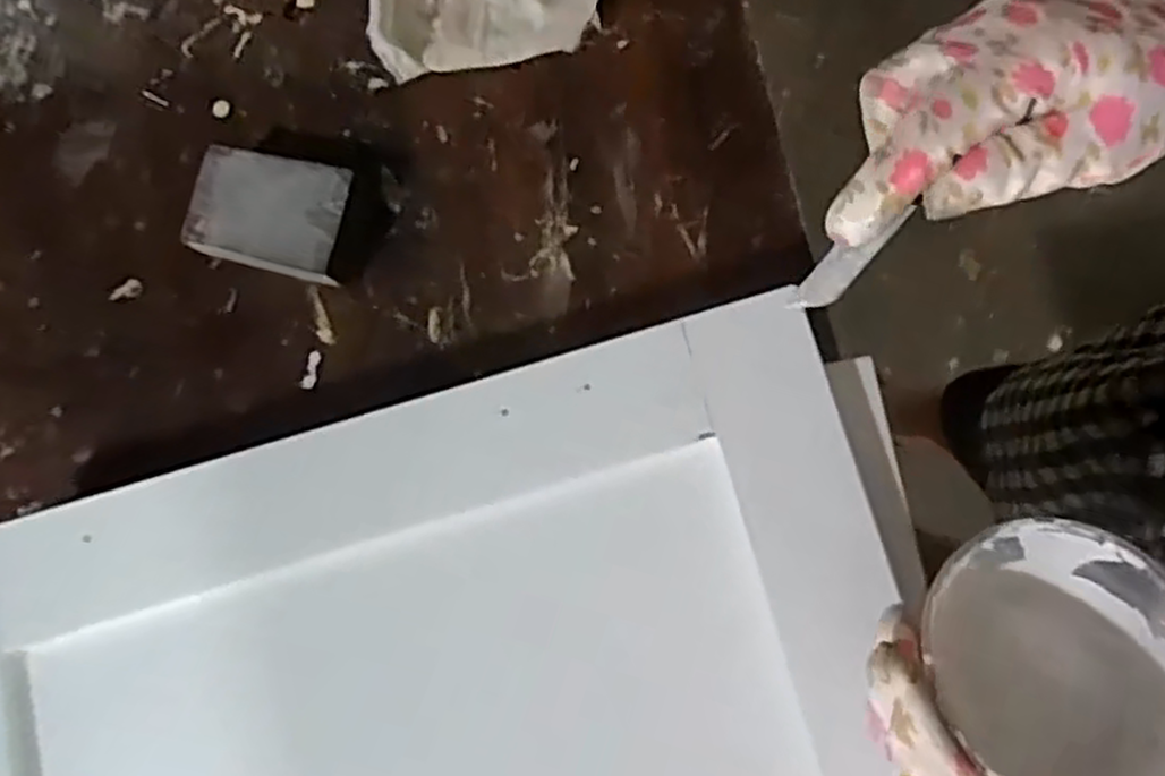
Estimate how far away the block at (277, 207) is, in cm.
39.8
